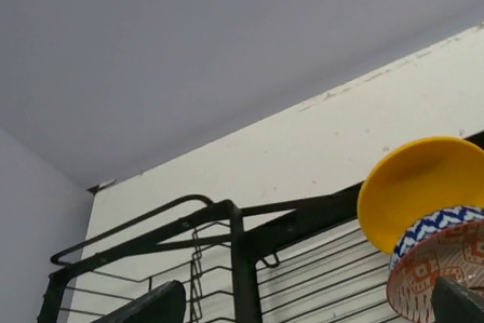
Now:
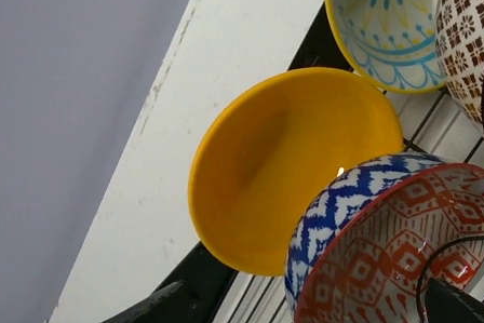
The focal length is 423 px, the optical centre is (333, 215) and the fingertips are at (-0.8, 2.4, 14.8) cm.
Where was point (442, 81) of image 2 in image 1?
out of view
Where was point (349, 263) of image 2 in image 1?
[418, 261]
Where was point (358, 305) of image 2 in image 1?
[408, 286]
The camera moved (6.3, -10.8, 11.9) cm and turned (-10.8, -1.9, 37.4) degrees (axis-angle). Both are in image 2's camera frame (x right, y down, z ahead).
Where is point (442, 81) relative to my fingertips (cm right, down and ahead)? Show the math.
Match in image 1: out of view, so can't triangulate
Estimated depth ≈ 23.2 cm
Right of the camera = (x - centre x) × depth / focal length = (442 - 333) × 23.2 / 423 = 6.0 cm
Down from the camera = (y - centre y) × depth / focal length = (81 - 215) × 23.2 / 423 = -7.3 cm
Offset = (right, down, depth) - fingertips = (6.0, -7.3, 23.2) - (-0.8, 2.4, 14.8) = (6.8, -9.7, 8.4) cm
Between the fingers? no
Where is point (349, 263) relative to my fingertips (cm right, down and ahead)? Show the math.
Match in image 1: (418, 261)
Lens distortion: small
Corrected for the turn = (418, 261) rotated by (10.8, 1.9, -37.4) degrees = (418, 120)
Disparity in y = 120 - 263 = -143 px
Pixels from centre = 120 - 215 = -95 px
Depth = (focal length × move down - pixels from centre × move ahead) / disparity = (423 × (-10.8) - (-95) × 11.9) / (-143) = (-4568.4 - (-1130.5)) / (-143) = -3437.9 / (-143) = 24.0 cm
Right of the camera = (x - centre x) × depth / focal length = (349 - 333) × 24.0 / 423 = 0.9 cm
Down from the camera = (y - centre y) × depth / focal length = (263 - 215) × 24.0 / 423 = 2.7 cm
Offset = (right, down, depth) - fingertips = (0.9, 2.7, 24.0) - (-0.8, 2.4, 14.8) = (1.7, 0.3, 9.2) cm
Between the fingers? no
